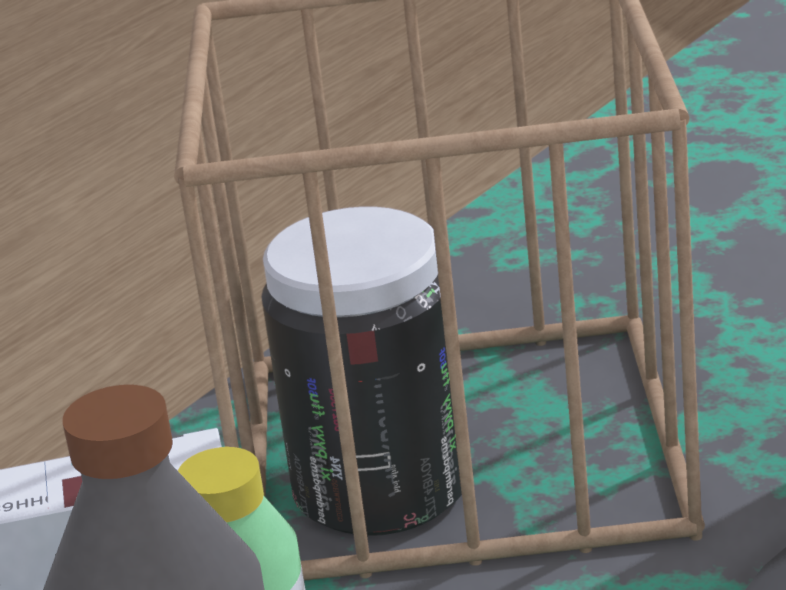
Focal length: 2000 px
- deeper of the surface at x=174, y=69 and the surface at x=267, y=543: The surface at x=174, y=69
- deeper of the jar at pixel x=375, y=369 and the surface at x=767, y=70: The surface at x=767, y=70
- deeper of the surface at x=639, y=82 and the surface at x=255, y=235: The surface at x=255, y=235
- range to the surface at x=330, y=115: 3.55 m
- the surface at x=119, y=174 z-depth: 3.43 m
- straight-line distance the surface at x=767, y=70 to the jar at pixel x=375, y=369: 0.53 m
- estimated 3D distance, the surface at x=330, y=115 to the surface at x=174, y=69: 0.42 m
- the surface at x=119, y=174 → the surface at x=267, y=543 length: 2.75 m
